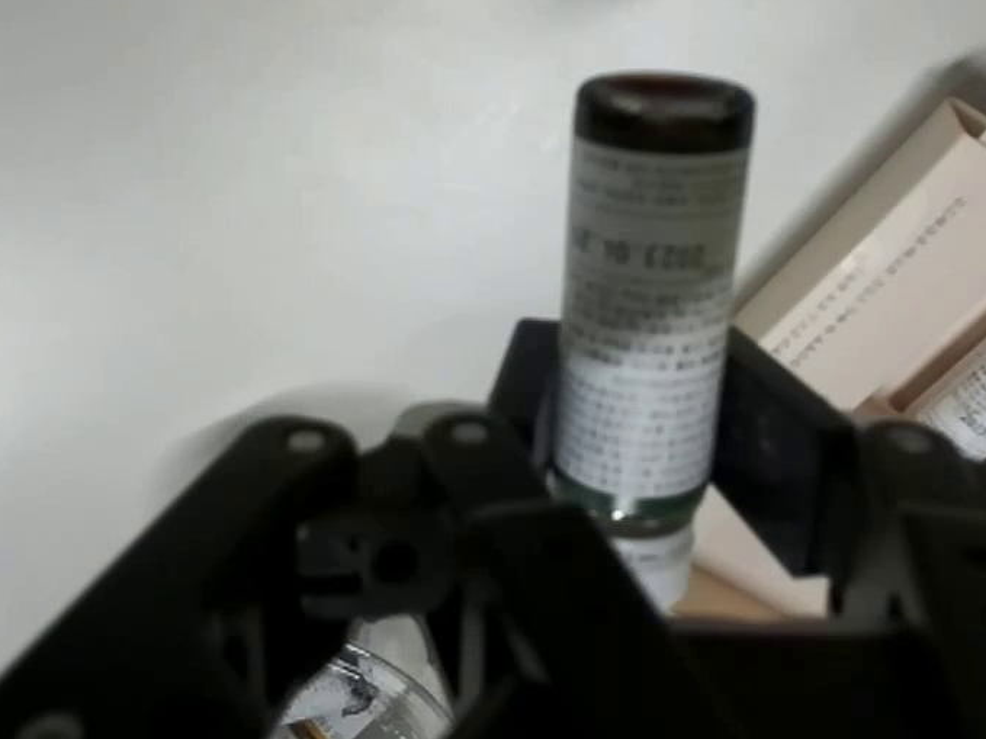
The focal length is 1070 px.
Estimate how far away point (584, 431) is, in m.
0.150
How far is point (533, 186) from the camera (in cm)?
30.7
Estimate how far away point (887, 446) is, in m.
0.122
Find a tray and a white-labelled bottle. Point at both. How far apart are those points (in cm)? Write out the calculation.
Tray: at (882, 279), depth ≈ 27.3 cm
White-labelled bottle: at (652, 323), depth ≈ 14.1 cm
Offset across the image ≈ 8.5 cm
Depth offset = 27.3 - 14.1 = 13.2 cm
Total distance = √(offset across the image² + depth offset²) = √(8.5² + 13.2²) = 15.7 cm
